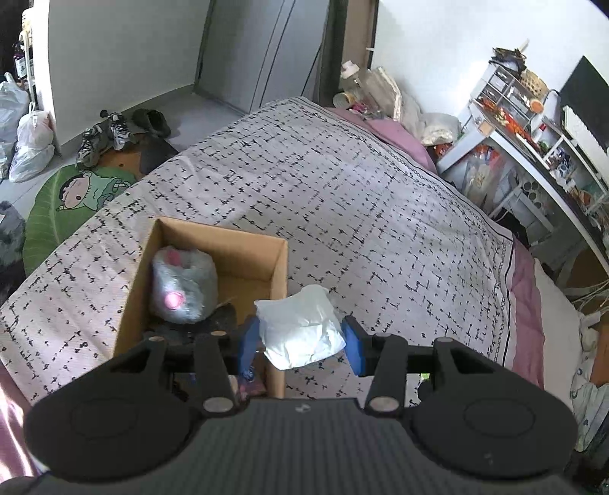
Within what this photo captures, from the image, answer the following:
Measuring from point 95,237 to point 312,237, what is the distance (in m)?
0.329

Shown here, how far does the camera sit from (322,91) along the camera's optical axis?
2.638 feet

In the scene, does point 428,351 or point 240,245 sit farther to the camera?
point 240,245

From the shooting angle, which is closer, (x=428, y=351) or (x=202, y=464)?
(x=202, y=464)

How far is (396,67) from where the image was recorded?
0.941 meters

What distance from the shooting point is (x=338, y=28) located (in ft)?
2.158

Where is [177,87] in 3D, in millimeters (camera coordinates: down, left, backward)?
(-960, 712, -1312)

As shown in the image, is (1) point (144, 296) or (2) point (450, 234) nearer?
(1) point (144, 296)

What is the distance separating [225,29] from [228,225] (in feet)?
4.500

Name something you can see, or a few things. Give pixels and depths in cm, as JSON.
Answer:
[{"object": "cardboard box", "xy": [280, 274], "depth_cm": 30.3}, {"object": "cartoon floor mat", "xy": [72, 198], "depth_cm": 80.7}, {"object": "grey fluffy plush", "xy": [183, 288], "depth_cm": 25.3}, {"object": "pink sheet", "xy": [527, 289], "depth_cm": 54.6}]

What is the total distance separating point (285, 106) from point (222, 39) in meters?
0.995

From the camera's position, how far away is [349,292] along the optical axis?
40.0cm

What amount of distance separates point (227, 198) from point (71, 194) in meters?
0.868

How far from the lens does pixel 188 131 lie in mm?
1227

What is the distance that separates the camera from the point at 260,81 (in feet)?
4.121

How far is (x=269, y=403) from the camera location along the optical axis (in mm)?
60

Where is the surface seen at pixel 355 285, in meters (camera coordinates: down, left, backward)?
(0.045, -0.079, -0.408)

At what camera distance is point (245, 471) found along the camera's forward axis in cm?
4.0
